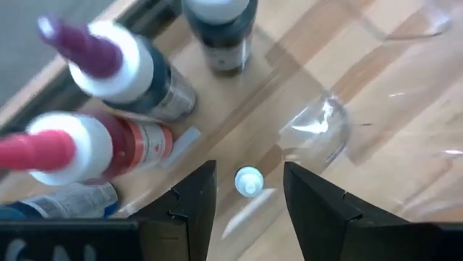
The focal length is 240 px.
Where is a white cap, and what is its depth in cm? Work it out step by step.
Position in the image: (248, 177)
Edges: (249, 166), (249, 196)
Apparent size = 196 - 166 = 30 px
True size ≈ 1.9 cm
Distance = focal length * true size / apparent size = 240 * 1.9 / 30 = 15.2 cm
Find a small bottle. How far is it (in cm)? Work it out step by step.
Position in the image: (123, 72)
Edges: (97, 97), (132, 34)
Apparent size = sqrt((132 - 97)^2 + (97 - 34)^2) = 72 px
True size ≈ 2.7 cm
Distance = focal length * true size / apparent size = 240 * 2.7 / 72 = 9.0 cm
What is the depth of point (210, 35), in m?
0.110
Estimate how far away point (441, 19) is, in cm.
17.9
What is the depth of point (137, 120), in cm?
12.9
